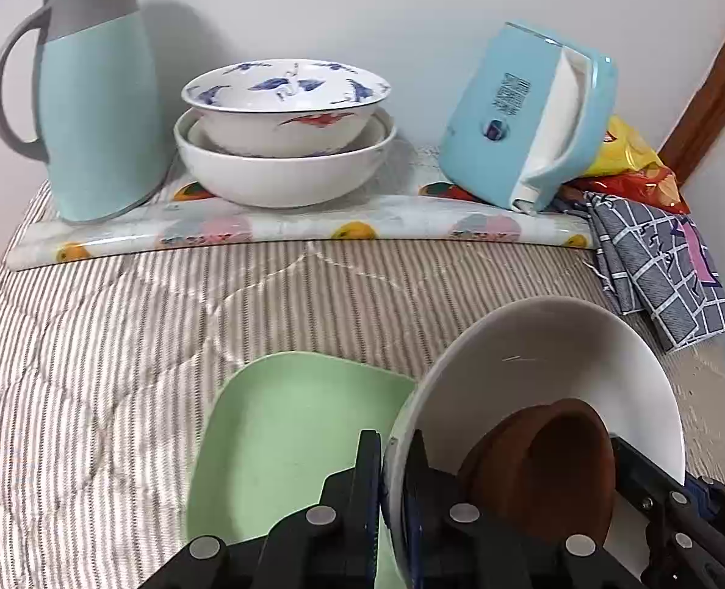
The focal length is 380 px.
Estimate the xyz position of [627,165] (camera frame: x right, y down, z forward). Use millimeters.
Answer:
(350, -190, 396)

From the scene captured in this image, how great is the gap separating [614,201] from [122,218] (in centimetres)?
49.9

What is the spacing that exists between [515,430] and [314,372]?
0.13 meters

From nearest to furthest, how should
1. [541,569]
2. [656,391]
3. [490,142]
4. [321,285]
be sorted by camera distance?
[541,569]
[656,391]
[321,285]
[490,142]

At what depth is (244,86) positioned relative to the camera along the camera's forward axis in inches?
13.06

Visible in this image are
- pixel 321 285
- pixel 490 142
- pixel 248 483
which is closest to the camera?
pixel 248 483

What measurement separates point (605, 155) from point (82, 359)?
59.7cm

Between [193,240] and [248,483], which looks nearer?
[248,483]

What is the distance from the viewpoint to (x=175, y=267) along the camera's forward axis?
273 millimetres

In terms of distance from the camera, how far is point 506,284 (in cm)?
32.3

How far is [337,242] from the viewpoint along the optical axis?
0.31 meters

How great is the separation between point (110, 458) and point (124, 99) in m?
0.27

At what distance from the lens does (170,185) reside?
0.33m

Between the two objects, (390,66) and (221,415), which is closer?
(221,415)

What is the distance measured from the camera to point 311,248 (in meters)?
0.31

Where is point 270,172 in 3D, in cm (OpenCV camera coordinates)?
(-6.4, -8.6, 24.9)

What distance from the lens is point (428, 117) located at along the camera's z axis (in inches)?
17.49

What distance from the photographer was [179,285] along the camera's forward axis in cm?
26.4

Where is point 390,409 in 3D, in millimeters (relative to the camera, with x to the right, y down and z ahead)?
(16, 65, 207)

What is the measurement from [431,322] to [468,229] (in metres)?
0.10

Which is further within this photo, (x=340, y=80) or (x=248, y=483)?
(x=340, y=80)

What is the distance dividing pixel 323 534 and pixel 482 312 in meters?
0.26

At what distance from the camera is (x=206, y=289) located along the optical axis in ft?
0.88
